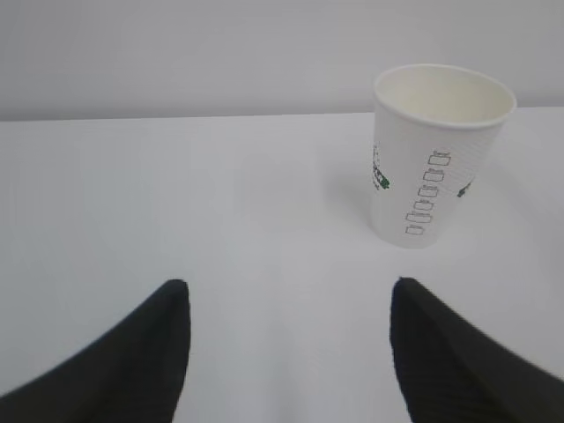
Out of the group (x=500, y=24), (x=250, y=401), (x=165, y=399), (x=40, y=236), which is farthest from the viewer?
(x=500, y=24)

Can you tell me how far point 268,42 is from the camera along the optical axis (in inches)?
17.96

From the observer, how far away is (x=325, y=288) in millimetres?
302

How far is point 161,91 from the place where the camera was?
48.3 cm

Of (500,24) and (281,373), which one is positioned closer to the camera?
(281,373)

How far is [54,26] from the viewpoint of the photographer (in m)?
0.429

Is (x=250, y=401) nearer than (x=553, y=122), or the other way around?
(x=250, y=401)

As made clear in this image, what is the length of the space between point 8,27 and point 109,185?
19.7 cm

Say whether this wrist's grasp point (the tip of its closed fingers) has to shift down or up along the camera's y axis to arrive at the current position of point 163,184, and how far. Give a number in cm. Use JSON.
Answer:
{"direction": "up", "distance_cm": 4.3}

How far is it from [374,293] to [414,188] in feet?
0.254

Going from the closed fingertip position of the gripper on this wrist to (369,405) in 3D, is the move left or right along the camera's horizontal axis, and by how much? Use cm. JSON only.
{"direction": "right", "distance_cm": 4.6}

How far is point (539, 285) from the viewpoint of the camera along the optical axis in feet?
1.002

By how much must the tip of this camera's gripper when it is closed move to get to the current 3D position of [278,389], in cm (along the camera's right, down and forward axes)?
(-0.5, 7.6, 12.5)

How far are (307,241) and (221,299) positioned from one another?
0.270ft

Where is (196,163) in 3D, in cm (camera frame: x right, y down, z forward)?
(-8.1, -3.2, 41.4)

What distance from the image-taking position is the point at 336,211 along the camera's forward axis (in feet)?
1.195

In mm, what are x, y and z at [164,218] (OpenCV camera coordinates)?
(-96, 18, 353)

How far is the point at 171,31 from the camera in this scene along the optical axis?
1.445 ft

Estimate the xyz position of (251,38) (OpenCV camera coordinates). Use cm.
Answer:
(-3.2, -16.5, 45.2)

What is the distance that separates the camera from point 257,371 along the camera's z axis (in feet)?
0.832

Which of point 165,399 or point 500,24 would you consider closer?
point 165,399

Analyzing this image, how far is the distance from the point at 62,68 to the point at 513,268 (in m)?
0.461

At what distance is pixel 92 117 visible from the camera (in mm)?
497

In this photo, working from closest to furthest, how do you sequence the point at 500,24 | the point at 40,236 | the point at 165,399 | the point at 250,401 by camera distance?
the point at 165,399 → the point at 250,401 → the point at 40,236 → the point at 500,24

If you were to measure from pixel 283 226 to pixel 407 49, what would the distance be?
26.1 centimetres

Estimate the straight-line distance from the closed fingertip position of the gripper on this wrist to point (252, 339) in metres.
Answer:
0.161

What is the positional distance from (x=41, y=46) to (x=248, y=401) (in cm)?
40.1
